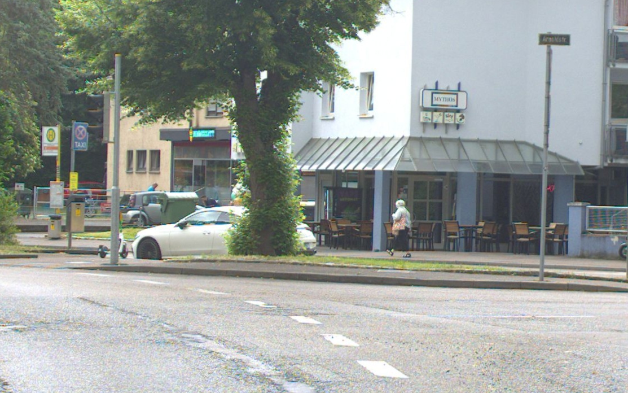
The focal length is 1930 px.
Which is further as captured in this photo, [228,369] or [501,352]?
[501,352]

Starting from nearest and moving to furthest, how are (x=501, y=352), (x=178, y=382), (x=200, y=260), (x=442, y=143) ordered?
(x=178, y=382) < (x=501, y=352) < (x=200, y=260) < (x=442, y=143)

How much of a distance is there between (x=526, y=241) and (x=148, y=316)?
39311 mm

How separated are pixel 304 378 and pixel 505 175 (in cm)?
4472

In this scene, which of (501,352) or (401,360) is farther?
(501,352)

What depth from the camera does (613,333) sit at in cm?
2172

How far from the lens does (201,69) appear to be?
37.3 metres

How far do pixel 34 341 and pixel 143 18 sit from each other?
68.9 feet

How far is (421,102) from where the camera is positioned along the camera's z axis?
5681 cm

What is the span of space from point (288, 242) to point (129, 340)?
20309 millimetres

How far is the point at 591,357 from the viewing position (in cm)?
1805

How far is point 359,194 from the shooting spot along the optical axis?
6320 cm

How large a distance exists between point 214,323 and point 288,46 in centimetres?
1676

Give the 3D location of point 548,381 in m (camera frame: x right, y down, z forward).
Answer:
(1.91, 1.50, 15.72)

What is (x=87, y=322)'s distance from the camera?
2086 centimetres

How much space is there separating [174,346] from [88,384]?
11.3 feet

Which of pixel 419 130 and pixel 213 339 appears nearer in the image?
pixel 213 339

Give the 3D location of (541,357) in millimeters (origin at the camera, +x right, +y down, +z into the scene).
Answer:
(2106, 1480, 17859)

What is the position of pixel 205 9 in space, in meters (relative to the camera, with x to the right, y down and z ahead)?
(-2.16, -3.71, 38.67)

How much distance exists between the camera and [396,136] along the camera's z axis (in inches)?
2289

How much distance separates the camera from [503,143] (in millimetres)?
57318

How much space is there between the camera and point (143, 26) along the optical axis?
127ft

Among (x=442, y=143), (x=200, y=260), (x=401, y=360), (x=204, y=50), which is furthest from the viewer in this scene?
(x=442, y=143)
